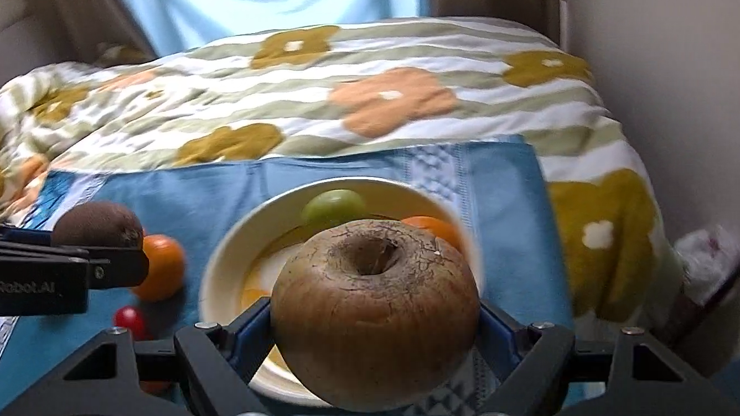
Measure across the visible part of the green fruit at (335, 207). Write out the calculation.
Physical size ≈ 4.9 cm
Edges: (301, 217), (363, 199)
Size in pixels = √((363 − 301)² + (217 − 199)²) = 65 px
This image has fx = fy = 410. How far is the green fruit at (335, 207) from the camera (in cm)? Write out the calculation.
Depth = focal length × physical size / size in pixels = 410 × 4.9 / 65 = 30.9 cm
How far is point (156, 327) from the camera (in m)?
0.29
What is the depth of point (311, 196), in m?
0.35
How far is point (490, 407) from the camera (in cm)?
6.2
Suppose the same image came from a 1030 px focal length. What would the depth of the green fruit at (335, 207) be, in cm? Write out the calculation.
Depth = focal length × physical size / size in pixels = 1030 × 4.9 / 65 = 77.6 cm
